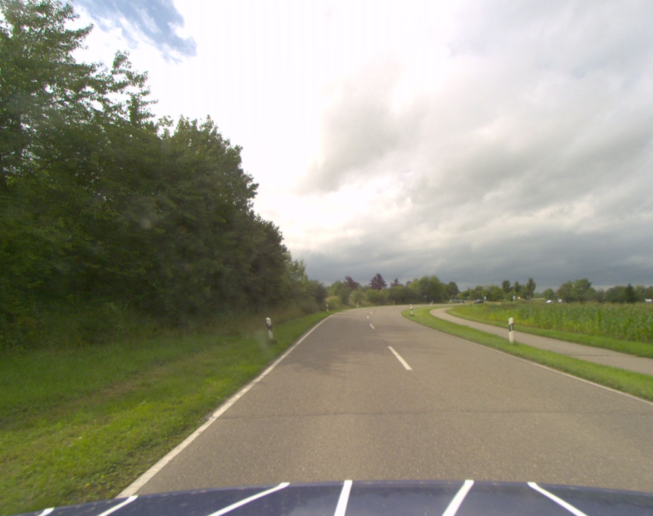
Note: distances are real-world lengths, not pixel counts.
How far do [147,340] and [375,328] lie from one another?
1232 cm

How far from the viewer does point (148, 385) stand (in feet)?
24.2

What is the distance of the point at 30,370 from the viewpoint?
8.27 meters

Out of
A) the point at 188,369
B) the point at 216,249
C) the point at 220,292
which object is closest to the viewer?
the point at 188,369

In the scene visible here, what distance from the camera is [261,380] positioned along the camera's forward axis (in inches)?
299

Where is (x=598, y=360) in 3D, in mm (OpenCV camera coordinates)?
(9345, 3506, 11361)

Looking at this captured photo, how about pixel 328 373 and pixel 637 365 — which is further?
pixel 637 365

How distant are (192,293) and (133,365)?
6.85m

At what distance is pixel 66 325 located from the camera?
38.0 feet

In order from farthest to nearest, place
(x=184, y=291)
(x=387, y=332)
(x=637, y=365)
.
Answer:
(x=387, y=332) > (x=184, y=291) > (x=637, y=365)

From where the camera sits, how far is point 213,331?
656 inches

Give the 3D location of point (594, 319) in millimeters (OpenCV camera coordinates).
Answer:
(15024, 3421, 18787)

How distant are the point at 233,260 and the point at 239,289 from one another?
2053 mm

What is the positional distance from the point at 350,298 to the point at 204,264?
57354 mm

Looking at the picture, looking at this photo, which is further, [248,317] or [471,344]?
[248,317]

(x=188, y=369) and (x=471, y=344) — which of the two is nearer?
(x=188, y=369)

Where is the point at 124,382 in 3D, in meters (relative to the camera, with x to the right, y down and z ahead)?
(-4.11, 2.56, 7.33)

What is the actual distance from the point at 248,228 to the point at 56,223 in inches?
389

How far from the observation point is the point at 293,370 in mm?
8381

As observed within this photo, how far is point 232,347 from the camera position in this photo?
1303cm

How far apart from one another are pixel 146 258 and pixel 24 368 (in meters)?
7.16

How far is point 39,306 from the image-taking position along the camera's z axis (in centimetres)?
1232

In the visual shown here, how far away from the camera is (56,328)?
11.7m
